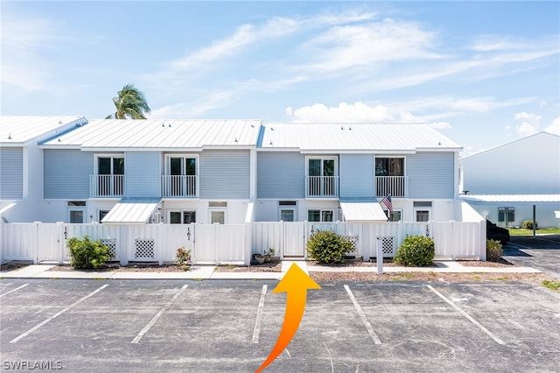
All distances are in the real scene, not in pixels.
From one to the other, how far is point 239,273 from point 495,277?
965 centimetres

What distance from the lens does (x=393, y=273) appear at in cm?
1523

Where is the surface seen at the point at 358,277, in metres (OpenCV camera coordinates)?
(2.90, 3.38, 14.54)

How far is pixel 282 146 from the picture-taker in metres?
21.7

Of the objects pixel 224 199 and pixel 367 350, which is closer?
pixel 367 350

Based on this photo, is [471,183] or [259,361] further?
[471,183]

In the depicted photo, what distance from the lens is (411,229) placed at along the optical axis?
17406mm

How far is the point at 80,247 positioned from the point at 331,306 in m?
10.4

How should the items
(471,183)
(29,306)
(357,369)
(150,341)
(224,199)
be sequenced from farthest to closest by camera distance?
(471,183) → (224,199) → (29,306) → (150,341) → (357,369)

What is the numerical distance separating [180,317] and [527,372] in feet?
26.2

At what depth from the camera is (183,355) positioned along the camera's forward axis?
27.2 feet

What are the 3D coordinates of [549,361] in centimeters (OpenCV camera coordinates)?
(548, 356, 801)

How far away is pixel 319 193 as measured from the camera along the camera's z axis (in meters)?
21.7

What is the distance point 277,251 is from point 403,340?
906cm

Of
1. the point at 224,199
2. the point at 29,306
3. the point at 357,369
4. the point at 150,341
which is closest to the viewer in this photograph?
the point at 357,369

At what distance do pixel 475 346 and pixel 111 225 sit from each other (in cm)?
1438

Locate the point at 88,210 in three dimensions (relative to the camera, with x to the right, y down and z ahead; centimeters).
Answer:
(-1034, 130, 2125)

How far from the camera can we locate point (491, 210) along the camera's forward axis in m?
32.6

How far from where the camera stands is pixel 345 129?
83.8 ft

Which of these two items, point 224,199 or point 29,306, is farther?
point 224,199

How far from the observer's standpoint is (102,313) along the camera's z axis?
10.8 m

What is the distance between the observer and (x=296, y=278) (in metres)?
15.3

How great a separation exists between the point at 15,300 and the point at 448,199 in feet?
66.2
